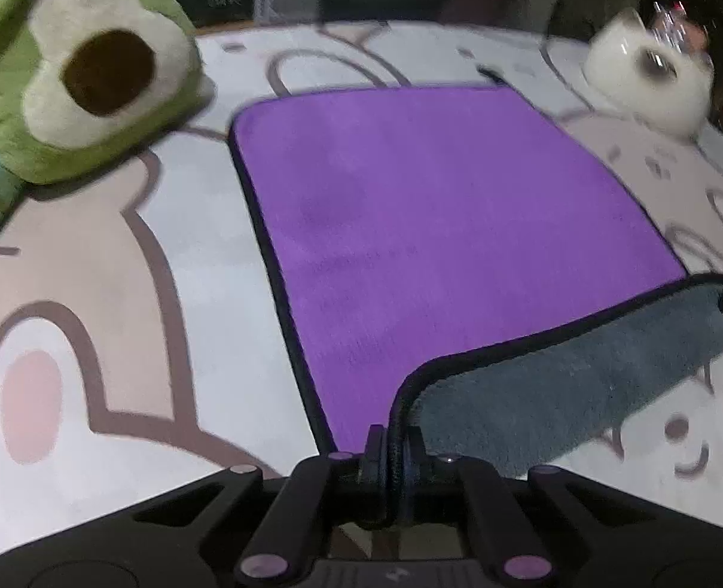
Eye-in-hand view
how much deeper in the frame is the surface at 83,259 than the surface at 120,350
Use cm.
3 centimetres
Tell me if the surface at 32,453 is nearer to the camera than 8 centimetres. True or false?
false
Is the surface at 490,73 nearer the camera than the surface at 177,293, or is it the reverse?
the surface at 177,293
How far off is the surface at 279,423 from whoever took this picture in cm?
19 centimetres
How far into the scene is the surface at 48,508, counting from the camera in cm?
15 centimetres
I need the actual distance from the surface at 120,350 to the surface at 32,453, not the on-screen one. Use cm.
7 centimetres
